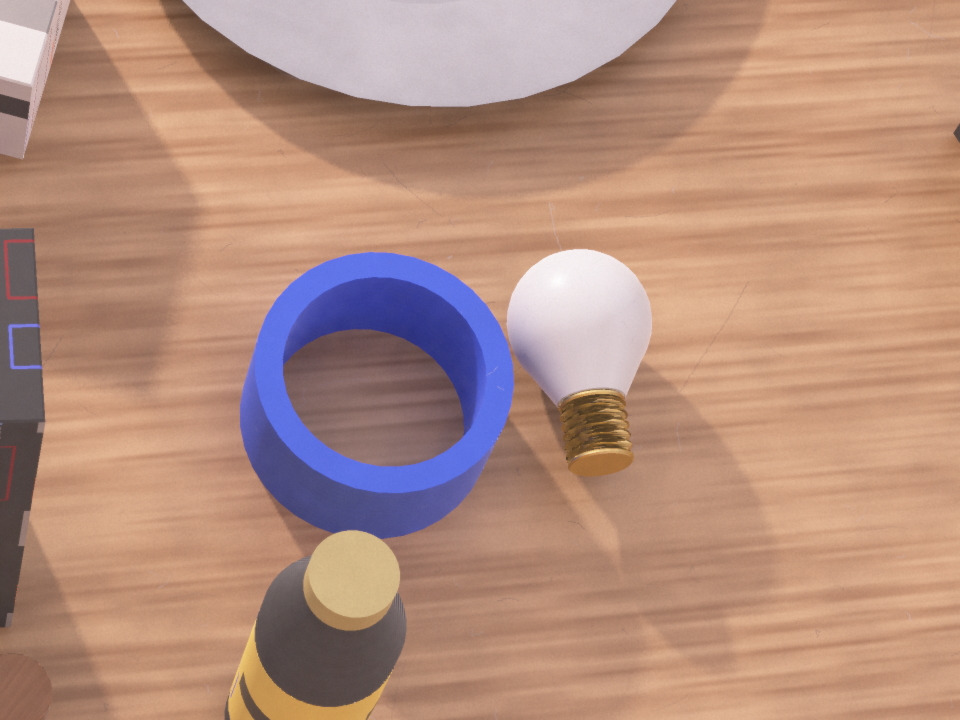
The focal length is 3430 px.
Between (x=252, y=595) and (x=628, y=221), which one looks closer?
(x=252, y=595)

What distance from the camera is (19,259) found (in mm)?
1089

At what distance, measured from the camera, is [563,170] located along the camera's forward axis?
1.363 metres

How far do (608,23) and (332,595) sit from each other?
0.356 meters

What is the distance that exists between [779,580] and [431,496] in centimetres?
14.6

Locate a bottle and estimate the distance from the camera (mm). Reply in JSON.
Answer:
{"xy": [324, 636], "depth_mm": 1125}

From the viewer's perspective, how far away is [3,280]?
1.085 meters

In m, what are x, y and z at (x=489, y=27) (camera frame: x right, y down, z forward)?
(0.004, -0.133, 1.373)

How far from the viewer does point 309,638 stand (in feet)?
3.702

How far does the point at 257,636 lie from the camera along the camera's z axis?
115.7 cm

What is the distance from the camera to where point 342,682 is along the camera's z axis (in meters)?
1.140

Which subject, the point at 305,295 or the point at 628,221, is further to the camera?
the point at 628,221

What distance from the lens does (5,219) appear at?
1.311 meters

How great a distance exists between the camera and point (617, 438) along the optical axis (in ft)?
4.197

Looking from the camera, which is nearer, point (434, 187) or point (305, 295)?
point (305, 295)

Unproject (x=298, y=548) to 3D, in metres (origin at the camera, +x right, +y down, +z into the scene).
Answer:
(-0.068, 0.070, 1.279)

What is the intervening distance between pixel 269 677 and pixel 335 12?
320 mm

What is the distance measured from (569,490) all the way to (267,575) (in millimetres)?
122
